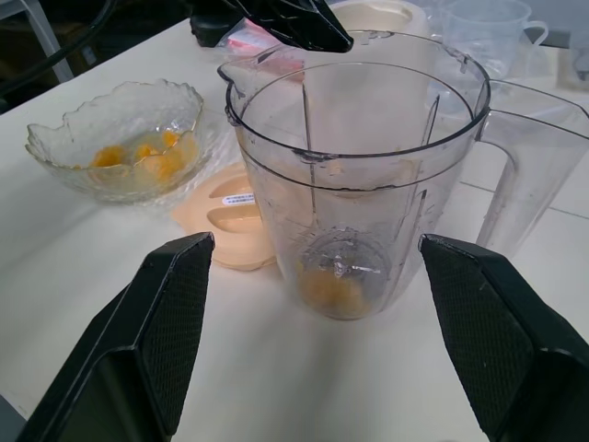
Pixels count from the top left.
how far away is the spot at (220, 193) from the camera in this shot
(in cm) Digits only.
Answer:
37.0
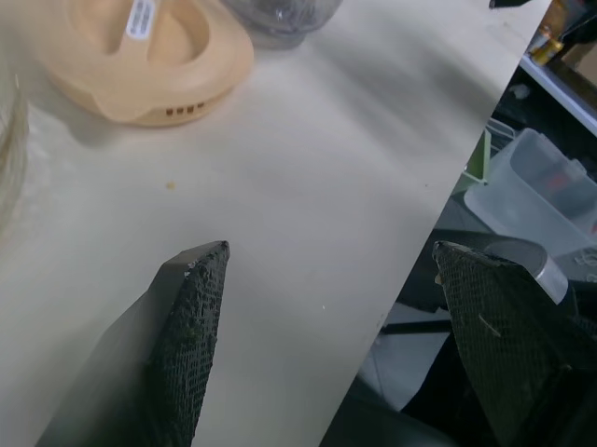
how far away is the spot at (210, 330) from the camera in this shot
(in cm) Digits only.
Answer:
8.3
